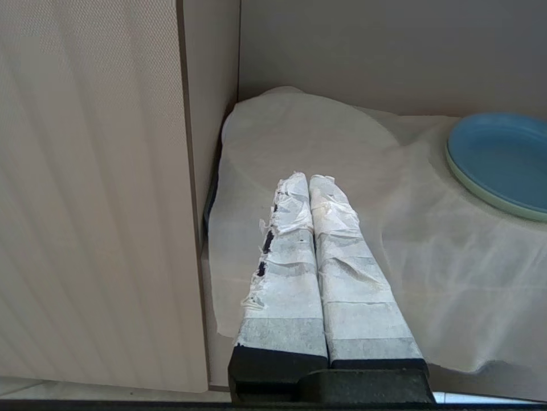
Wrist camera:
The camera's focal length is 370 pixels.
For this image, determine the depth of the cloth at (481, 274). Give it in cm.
Roughly 41.0 cm

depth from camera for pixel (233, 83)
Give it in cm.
Roughly 55.4 cm

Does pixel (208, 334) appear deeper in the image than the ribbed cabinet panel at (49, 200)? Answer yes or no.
Yes

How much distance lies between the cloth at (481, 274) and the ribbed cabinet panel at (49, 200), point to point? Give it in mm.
Roughly 454 mm

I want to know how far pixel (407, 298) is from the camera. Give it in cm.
Roughly 41.8 cm

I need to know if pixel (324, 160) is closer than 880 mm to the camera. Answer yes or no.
Yes

